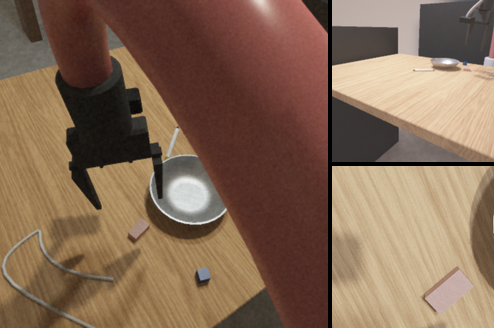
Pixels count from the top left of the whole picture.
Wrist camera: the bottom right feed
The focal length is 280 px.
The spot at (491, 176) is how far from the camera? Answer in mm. Approx. 219 mm
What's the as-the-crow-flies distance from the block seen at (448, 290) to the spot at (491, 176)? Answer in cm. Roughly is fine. Approx. 10 cm
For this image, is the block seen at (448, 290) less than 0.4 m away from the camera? Yes
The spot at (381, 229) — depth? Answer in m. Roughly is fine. Approx. 0.23 m
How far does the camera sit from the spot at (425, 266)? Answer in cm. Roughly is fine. Approx. 23 cm
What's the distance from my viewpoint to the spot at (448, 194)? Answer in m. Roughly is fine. Approx. 0.22 m
